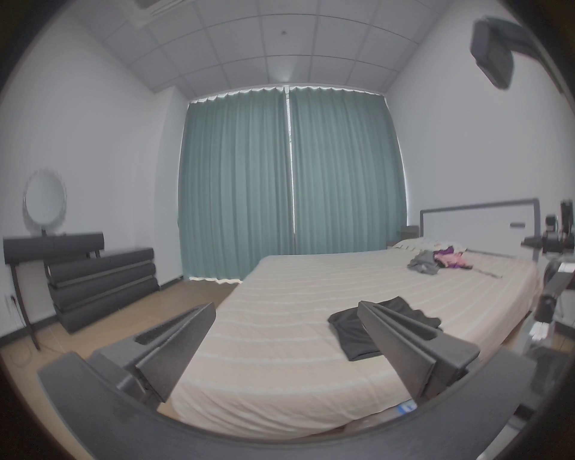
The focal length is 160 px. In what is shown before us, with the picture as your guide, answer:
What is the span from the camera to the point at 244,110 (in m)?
1.927

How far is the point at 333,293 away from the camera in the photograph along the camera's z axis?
0.673 m

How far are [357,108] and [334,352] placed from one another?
9.381 ft

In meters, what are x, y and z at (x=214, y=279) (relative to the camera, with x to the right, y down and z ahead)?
(-1.019, 0.697, 2.018)

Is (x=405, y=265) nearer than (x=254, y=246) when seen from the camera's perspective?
Yes

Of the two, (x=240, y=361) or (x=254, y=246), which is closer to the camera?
(x=240, y=361)

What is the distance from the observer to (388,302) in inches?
19.19

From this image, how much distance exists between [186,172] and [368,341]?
8.615 feet

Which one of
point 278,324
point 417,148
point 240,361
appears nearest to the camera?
point 240,361

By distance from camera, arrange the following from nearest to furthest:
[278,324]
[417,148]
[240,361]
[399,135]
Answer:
[240,361] → [278,324] → [417,148] → [399,135]

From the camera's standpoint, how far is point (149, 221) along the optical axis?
1.503 m

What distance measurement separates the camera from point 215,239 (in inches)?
78.35

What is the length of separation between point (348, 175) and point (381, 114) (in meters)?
1.302

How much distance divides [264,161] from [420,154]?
2068mm

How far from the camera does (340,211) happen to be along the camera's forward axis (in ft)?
6.383

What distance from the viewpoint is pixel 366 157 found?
191.5 centimetres

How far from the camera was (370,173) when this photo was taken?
6.308 ft

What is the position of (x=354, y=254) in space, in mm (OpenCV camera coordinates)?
(715, 254, 1557)

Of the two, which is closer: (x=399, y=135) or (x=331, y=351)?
(x=331, y=351)

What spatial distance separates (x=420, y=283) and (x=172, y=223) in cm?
262.9

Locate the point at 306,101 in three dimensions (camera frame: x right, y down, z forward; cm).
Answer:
(28.7, -192.8, 190.5)

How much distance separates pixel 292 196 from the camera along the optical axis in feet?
6.402

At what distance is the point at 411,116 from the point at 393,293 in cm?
236.3
